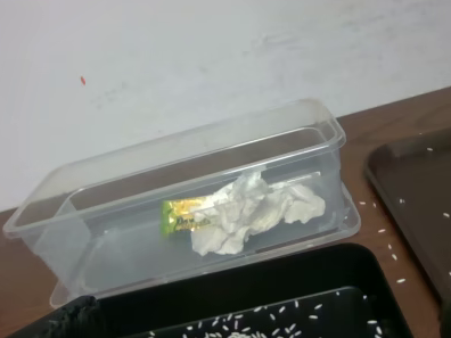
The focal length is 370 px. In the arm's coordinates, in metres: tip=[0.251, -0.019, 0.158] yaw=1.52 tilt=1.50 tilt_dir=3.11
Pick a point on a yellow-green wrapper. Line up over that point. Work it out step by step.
Yellow-green wrapper: at (182, 215)
Going straight down, the gripper lands: below the picture
Offset right in the picture ≈ -0.108 m
Offset up in the picture ≈ 0.222 m
Picture right, in the arm's axes = (cos(yaw), sin(yaw)) = (cos(1.52), sin(1.52)) = (0.051, 0.999)
Picture up, in the arm's axes = (-sin(yaw), cos(yaw)) = (-0.999, 0.051)
Move = offset right × picture right + offset up × picture up = -0.108 × (0.051, 0.999) + 0.222 × (-0.999, 0.051) = (-0.227, -0.097) m
Goal = tip + move = (0.251, -0.019) + (-0.227, -0.097) = (0.024, -0.116) m
Length of the move = √((-0.227)² + (-0.097)²) = 0.247 m
Lined up to begin with (within 0.02 m)? 0.247 ≥ 0.02, so no
